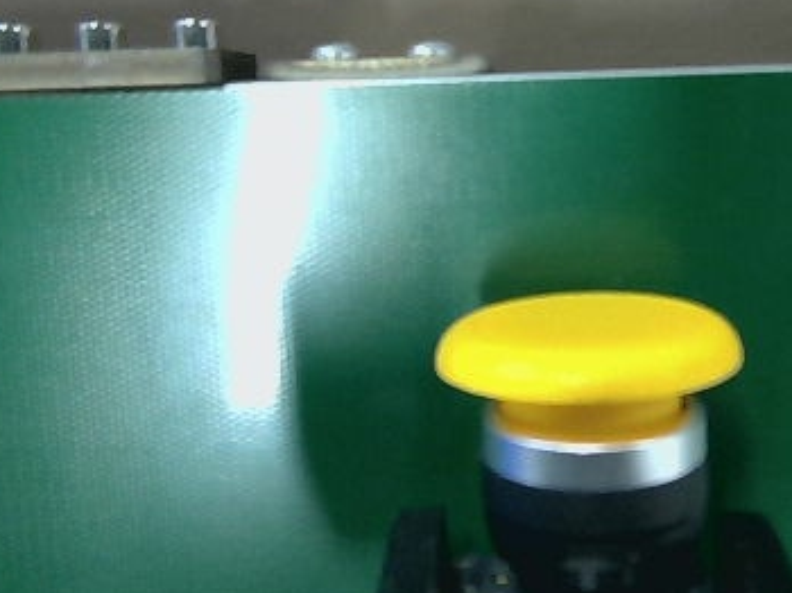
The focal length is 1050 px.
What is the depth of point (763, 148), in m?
0.160
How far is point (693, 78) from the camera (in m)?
0.159
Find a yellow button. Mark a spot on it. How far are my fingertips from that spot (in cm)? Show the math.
Where the fingertips would meet: at (596, 570), depth ≈ 16.0 cm
Yellow button: at (591, 351), depth ≈ 13.3 cm
Ahead = object depth − fingertip depth = 13.3 − 16.0 = -2.7 cm
Right of the fingertips ≈ -0.3 cm
Down from the fingertips ≈ -3.7 cm
Total distance = √(ahead² + right² + down²) = √((-2.7)² + (-0.3)² + (-3.7)²) = 4.6 cm
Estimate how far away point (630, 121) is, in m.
0.159
